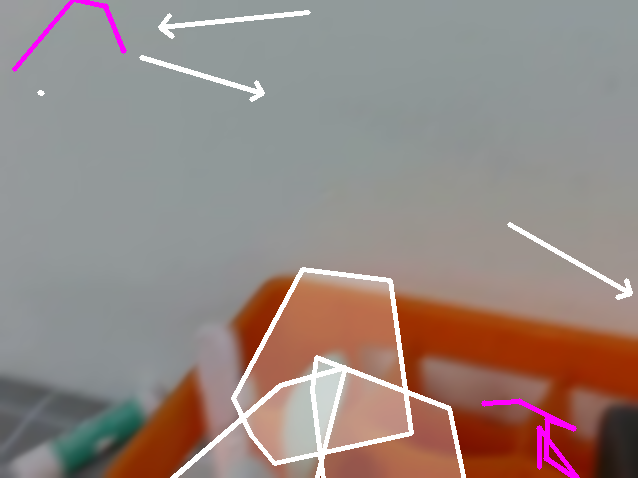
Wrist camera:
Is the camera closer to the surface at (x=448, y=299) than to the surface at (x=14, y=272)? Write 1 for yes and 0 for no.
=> 1
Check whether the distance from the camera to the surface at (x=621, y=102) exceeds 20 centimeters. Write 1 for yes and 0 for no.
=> 1
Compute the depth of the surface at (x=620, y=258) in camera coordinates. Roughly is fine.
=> Around 40 centimeters
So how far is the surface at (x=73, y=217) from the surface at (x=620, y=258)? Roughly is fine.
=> Around 29 centimeters
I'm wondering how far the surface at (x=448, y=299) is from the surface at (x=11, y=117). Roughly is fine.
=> Around 25 centimeters
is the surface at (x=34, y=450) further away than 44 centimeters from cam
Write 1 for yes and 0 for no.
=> 1
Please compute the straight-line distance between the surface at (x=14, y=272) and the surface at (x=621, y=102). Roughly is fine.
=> Around 38 centimeters
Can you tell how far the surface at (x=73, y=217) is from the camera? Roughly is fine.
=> Around 55 centimeters
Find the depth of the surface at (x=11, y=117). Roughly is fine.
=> Around 53 centimeters
